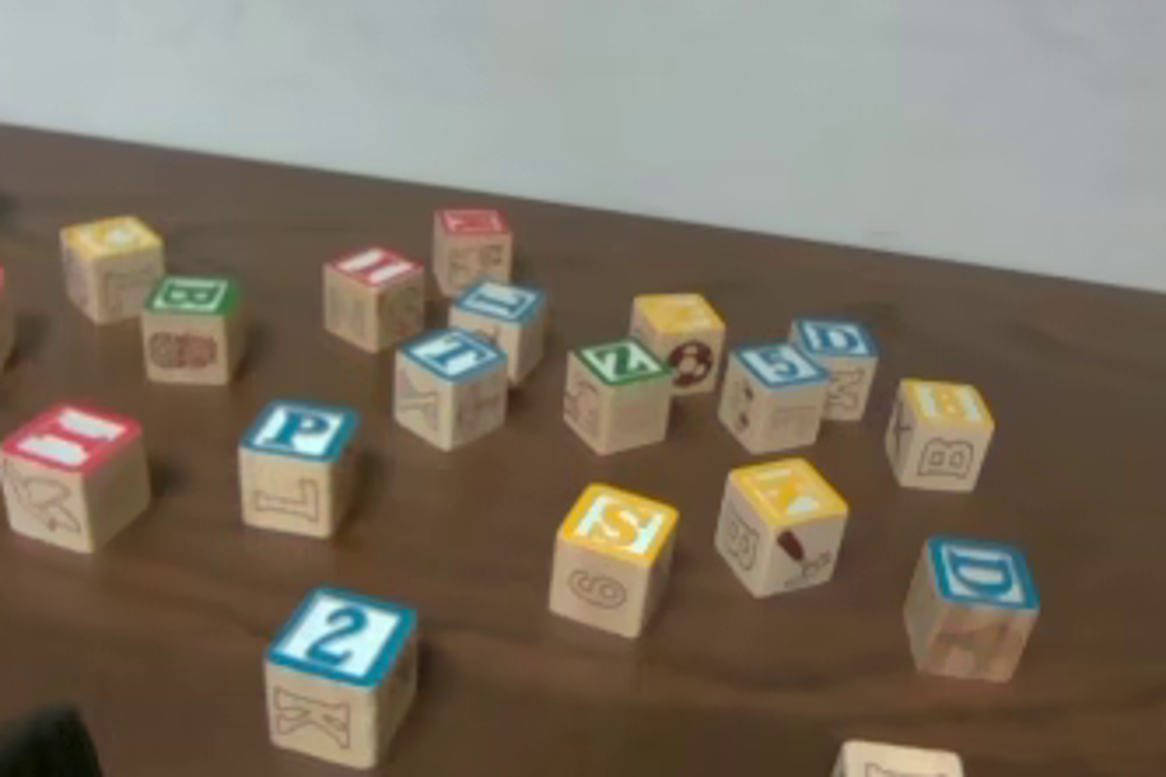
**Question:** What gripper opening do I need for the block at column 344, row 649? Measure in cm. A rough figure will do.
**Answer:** roughly 4 centimeters

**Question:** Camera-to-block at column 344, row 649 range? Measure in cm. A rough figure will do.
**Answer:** roughly 28 centimeters

